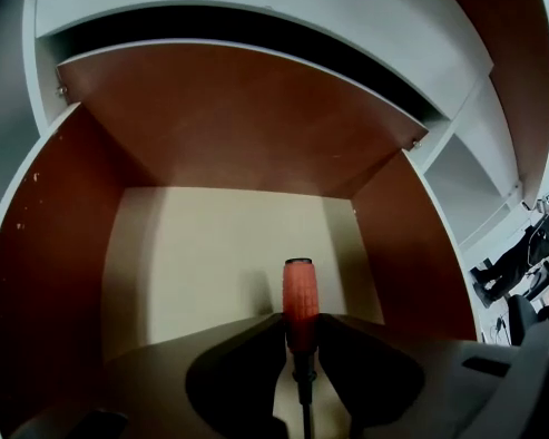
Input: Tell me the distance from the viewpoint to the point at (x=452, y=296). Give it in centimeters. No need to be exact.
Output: about 8 centimeters
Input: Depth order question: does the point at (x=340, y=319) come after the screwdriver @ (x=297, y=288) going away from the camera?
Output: no
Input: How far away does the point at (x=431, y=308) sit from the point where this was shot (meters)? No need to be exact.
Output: about 0.10 meters
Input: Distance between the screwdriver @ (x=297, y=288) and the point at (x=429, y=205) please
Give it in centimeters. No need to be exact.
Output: about 13 centimeters
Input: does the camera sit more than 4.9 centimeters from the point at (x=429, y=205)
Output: yes
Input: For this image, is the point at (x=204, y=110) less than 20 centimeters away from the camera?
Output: yes
